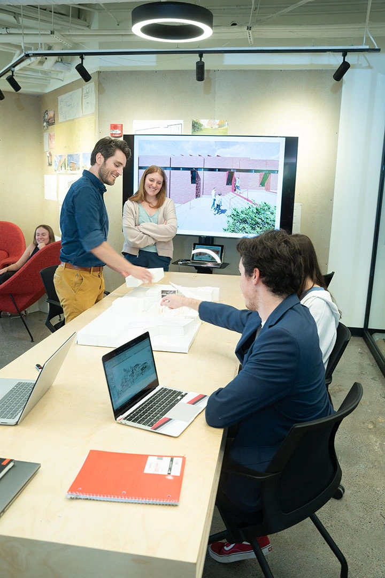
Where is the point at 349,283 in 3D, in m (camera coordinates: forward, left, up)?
(5.12, -1.68, 0.06)

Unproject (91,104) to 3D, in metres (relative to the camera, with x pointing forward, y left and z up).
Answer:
(5.32, 1.12, 2.04)

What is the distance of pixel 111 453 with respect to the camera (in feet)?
4.40

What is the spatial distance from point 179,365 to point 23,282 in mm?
3137

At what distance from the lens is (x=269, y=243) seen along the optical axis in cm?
162

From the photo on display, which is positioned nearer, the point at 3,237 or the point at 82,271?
the point at 82,271

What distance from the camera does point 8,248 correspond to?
5977 mm

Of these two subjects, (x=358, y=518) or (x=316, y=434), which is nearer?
(x=316, y=434)

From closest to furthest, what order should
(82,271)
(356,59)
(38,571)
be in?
(38,571)
(82,271)
(356,59)

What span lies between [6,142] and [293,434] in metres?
6.22

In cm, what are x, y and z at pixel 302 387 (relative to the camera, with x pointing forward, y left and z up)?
(151, -34, -31)

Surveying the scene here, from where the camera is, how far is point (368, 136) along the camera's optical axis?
4797 millimetres

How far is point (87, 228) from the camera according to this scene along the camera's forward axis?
282 cm

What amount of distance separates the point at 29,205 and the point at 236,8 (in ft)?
12.0

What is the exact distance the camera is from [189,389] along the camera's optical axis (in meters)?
1.79

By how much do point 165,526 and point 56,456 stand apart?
41 cm

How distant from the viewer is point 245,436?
1.59 m

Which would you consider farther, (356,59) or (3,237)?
(3,237)

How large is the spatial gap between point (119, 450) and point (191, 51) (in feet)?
11.6

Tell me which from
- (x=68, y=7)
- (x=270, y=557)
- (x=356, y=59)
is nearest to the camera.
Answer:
(x=270, y=557)

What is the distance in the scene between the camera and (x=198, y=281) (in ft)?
12.3

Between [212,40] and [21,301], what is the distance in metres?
3.35

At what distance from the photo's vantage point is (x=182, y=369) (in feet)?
6.49
